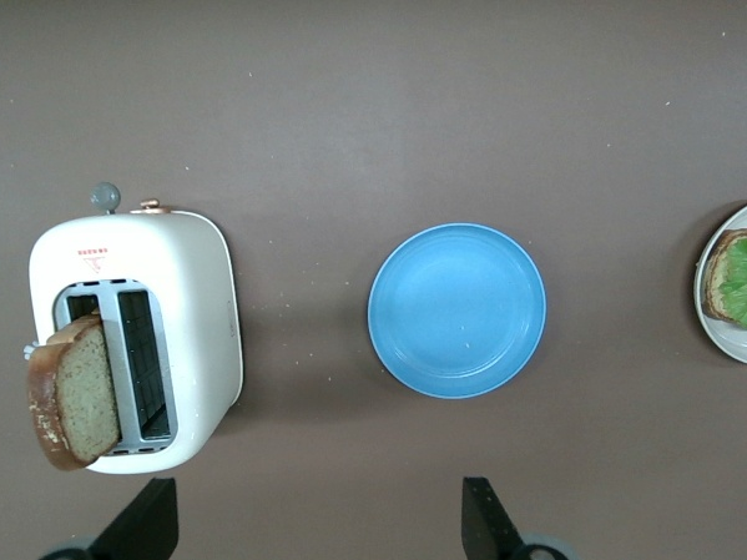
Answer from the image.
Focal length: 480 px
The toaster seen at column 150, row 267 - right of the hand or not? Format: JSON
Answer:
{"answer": false}
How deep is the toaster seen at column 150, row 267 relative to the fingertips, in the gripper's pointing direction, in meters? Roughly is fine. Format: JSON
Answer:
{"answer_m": 0.23}
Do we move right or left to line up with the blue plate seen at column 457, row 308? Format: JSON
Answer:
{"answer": "right"}
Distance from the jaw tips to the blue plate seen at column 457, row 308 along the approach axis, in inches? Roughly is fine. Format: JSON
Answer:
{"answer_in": 15}
